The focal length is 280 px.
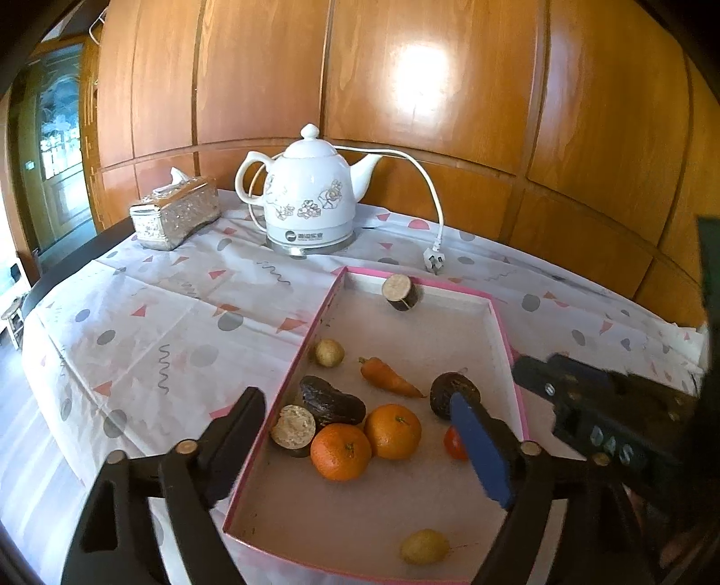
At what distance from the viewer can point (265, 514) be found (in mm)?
139

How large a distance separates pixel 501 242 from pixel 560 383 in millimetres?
442

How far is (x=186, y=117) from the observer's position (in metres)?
0.49

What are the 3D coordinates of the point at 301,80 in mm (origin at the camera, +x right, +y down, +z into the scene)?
(-110, -459, 391)

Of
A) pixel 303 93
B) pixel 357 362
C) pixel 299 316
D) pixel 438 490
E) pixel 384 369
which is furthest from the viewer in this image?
pixel 303 93

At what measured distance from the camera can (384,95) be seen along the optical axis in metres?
0.38

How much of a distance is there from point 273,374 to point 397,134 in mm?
442

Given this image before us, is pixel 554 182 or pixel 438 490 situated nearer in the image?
pixel 438 490

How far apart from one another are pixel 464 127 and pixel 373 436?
1.585ft

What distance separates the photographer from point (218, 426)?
0.260 ft

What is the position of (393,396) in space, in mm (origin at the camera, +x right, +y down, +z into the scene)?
(30, 70, 224)

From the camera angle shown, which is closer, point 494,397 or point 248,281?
point 494,397

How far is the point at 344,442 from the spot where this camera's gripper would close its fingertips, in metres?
0.05

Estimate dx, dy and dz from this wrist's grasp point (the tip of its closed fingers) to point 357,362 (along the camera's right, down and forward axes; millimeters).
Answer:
(0, 9, 121)

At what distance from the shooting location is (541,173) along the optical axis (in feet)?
1.20

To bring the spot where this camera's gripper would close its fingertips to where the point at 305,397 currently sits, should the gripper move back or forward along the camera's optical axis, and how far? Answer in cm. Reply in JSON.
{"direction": "forward", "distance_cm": 4.6}

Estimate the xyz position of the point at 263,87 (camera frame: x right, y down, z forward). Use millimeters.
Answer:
(-198, -478, 414)

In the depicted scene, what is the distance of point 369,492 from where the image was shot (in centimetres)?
16.0

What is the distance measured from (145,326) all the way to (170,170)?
630 millimetres

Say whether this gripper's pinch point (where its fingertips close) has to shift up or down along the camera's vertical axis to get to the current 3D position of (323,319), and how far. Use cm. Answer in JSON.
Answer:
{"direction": "up", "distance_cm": 2.9}

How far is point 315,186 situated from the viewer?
1.156 feet

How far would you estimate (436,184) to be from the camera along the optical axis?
0.45 metres

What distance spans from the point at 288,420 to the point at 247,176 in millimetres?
584

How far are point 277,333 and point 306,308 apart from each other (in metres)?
0.05

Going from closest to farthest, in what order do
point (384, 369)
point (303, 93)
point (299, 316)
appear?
point (384, 369) → point (299, 316) → point (303, 93)

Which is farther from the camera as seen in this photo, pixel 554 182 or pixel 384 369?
pixel 554 182

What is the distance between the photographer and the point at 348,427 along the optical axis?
0.548 feet
